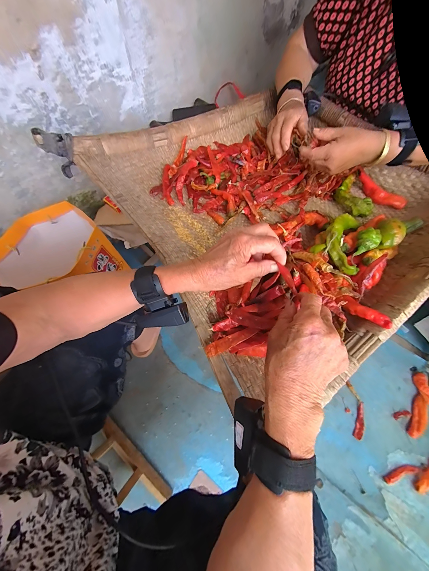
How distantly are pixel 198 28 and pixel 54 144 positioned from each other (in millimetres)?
644

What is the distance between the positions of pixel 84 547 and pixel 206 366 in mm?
486

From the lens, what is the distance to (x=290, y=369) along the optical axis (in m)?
0.202

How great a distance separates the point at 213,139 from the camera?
0.533m

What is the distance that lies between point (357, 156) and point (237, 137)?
320 millimetres

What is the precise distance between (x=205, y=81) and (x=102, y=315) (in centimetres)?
97.7

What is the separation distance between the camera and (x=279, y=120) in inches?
16.80

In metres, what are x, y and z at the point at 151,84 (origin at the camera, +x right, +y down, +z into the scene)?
(-0.199, -0.634, 0.652)

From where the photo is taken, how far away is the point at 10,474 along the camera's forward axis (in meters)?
0.210

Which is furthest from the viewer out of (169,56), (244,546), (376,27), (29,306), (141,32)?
(169,56)

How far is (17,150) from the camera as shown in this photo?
20.85 inches

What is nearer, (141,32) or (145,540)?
(145,540)

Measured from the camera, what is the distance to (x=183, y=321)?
28.8cm

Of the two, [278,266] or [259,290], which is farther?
[259,290]

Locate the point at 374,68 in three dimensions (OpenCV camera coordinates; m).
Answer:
(0.345, -0.469, 0.446)

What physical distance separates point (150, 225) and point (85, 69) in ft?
1.558

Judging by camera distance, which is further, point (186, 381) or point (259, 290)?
point (186, 381)

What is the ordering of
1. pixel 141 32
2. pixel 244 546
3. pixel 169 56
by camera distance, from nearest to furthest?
1. pixel 244 546
2. pixel 141 32
3. pixel 169 56

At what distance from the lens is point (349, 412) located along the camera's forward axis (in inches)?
25.28

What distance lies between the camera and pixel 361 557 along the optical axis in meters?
0.522

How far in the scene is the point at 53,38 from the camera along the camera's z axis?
17.59 inches

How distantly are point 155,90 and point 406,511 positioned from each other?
4.760 ft

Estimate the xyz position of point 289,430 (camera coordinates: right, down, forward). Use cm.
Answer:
(6.8, 13.1, 18.6)
